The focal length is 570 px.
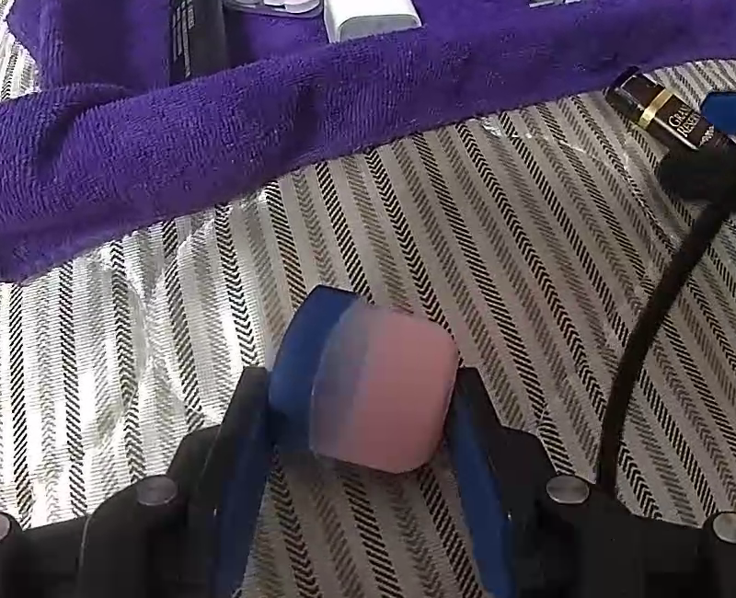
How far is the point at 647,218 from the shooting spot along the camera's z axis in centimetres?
16.1

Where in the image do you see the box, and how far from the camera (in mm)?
[661,115], 171 mm

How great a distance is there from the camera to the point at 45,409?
0.12 m

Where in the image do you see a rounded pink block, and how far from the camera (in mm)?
[386,393], 112 mm

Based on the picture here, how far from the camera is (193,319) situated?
0.14m

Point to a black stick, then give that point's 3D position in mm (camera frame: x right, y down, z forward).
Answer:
(196, 28), at (-55, -86, 160)

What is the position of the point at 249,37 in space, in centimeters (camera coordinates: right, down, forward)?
(-4.2, -9.3, 18.3)

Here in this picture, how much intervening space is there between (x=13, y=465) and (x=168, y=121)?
0.307 feet

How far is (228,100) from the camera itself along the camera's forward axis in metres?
0.13

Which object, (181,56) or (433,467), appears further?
(181,56)

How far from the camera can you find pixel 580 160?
0.17 metres

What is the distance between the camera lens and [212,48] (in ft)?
0.51

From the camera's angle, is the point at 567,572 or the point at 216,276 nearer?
the point at 567,572

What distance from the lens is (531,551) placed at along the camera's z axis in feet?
0.24

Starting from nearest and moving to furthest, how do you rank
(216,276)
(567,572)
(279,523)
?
1. (567,572)
2. (279,523)
3. (216,276)

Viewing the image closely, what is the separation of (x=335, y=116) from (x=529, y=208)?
0.06 metres

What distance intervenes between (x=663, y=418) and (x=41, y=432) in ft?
0.51

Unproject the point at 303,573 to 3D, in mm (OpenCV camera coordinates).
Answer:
(-14, 59, 111)

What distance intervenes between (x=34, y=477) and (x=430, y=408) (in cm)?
9.5

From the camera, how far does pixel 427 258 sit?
0.15 meters
